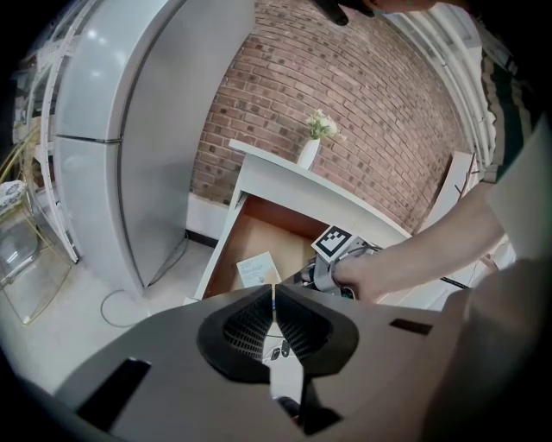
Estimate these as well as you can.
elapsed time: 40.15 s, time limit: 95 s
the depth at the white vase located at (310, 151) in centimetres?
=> Seen from the camera, the white vase located at (310, 151) lies at a depth of 63.8 centimetres.
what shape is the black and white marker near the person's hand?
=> roughly square
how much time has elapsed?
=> 40.15 s
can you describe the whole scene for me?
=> it's an indoor room seen through a fisheye lens, with a brick-patterned wall, a tall grey fridge-like cabinet on the left and a white cabinet with its drawer pulled out. a small vase of flowers sits on top of the white cabinet, and someone's arm reaches in from the right. a dark gripper fills the bottom of the view.
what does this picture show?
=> a wide fisheye view over a gripper shows a person's arm reaching by an open drawer in a white cabinet, with a brick wall behind it.
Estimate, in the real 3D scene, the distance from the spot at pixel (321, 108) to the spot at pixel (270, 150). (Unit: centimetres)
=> A straight line from the spot at pixel (321, 108) to the spot at pixel (270, 150) would be 40.7 centimetres long.
